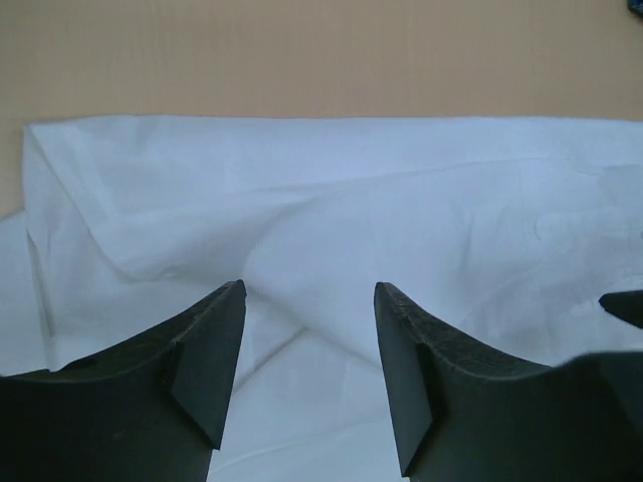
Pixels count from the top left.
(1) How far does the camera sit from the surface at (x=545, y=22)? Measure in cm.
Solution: About 35.3 cm.
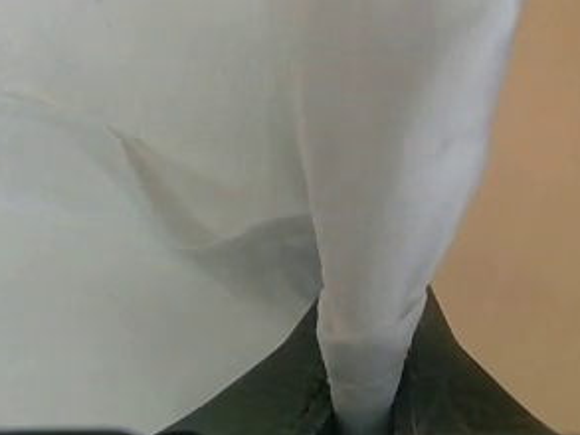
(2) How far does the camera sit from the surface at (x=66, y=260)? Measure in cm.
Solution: About 24.3 cm.
